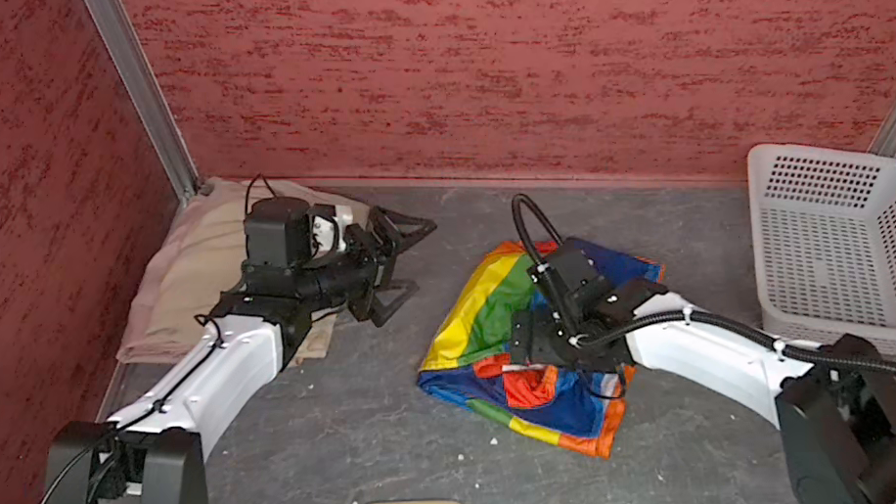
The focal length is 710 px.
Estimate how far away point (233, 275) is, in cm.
103.4
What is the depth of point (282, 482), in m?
0.90
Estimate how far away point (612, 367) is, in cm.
88.8
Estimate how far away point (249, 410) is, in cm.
96.5
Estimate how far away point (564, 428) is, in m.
0.93
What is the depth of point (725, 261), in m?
1.15
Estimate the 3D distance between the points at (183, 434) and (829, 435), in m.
0.45
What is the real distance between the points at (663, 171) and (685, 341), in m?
0.69
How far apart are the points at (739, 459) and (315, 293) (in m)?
0.59
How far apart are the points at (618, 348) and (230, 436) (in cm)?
54.8
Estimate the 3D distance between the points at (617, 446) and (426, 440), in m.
0.25
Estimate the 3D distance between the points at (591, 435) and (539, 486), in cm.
9.3
